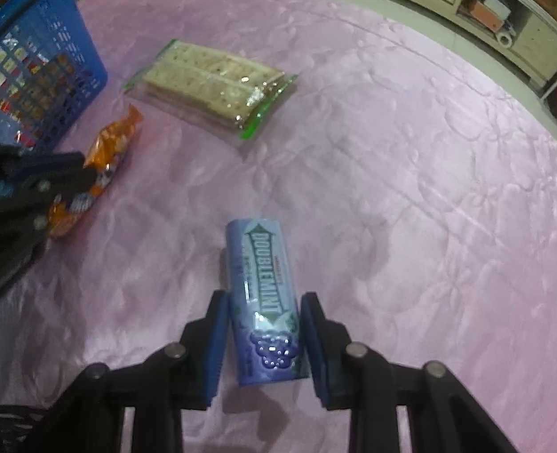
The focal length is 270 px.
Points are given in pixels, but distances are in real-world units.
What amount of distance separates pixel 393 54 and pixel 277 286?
0.222 metres

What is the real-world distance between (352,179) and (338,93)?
70 mm

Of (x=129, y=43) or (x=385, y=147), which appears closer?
(x=385, y=147)

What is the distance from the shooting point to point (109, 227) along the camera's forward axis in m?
0.152

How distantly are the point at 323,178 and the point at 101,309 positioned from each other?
160 mm

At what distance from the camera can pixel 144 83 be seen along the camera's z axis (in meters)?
0.179

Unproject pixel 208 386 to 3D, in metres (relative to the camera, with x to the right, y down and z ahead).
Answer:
(-0.019, 0.045, 0.065)

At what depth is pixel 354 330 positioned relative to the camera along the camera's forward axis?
0.137 m

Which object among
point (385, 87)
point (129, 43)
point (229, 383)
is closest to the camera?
point (229, 383)

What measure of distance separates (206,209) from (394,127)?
138 mm

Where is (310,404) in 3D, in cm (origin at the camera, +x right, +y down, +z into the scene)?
(1.9, 9.7, 12.5)

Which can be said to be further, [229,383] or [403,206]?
[403,206]

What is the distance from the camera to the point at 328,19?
20.6 cm

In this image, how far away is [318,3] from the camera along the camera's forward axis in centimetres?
21.5

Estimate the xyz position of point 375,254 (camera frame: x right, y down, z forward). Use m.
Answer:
(0.056, 0.016, 0.148)

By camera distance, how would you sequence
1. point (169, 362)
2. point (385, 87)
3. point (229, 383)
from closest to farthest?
point (169, 362), point (229, 383), point (385, 87)

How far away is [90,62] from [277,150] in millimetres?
181

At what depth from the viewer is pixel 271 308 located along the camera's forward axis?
10.5 cm

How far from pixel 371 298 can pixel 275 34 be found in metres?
0.223

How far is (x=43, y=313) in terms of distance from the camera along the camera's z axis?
13.4 cm

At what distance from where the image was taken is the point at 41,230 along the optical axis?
88 millimetres

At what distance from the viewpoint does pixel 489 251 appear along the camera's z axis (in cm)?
14.6

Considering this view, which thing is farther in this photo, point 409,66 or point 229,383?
point 409,66
